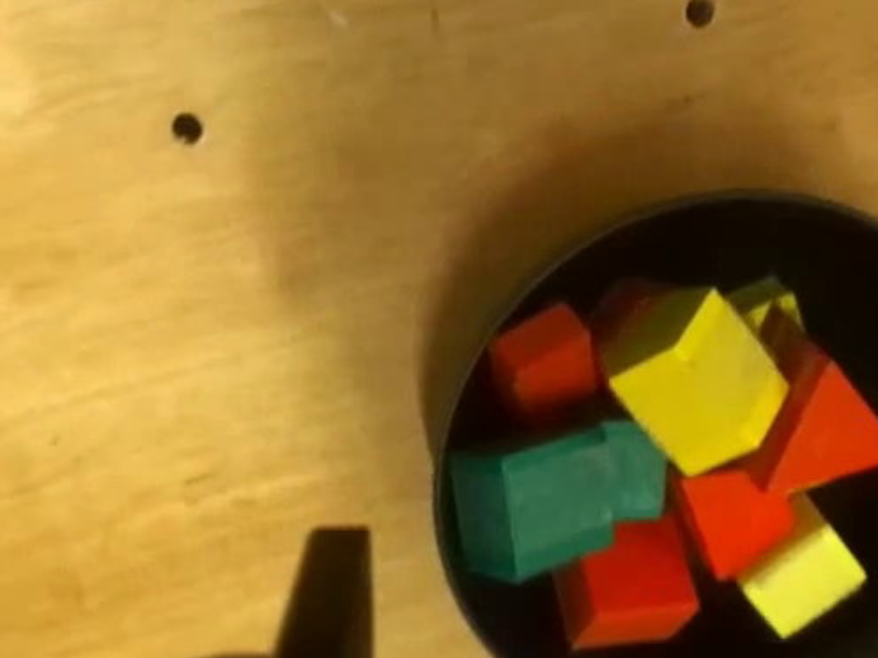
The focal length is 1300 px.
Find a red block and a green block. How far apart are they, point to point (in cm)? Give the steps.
Red block: at (625, 589), depth ≈ 41.4 cm
Green block: at (531, 492), depth ≈ 38.4 cm
Offset in the image plane ≈ 4.4 cm
Depth offset = 41.4 - 38.4 = 3.0 cm
Straight-line distance = √(offset in the image plane² + depth offset²) = √(4.4² + 3.0²) = 5.3 cm
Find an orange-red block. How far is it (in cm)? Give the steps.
Position in the image: (546, 351)
Opposite edges: (498, 393), (593, 341)
Apparent size = √((593 - 498)² + (393 - 341)²) = 108 px
Physical size ≈ 3.3 cm
Distance from the camera = focal length × physical size / apparent size = 1300 × 3.3 / 108 = 39.7 cm
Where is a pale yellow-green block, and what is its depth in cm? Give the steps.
Position in the image: (696, 382)
Opposite edges: (639, 310), (755, 446)
Apparent size = √((755 - 639)² + (446 - 310)²) = 179 px
Physical size ≈ 5.3 cm
Distance from the camera = focal length × physical size / apparent size = 1300 × 5.3 / 179 = 38.5 cm
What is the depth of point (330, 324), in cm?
41.6
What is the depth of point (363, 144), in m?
0.398
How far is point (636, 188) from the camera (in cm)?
41.2
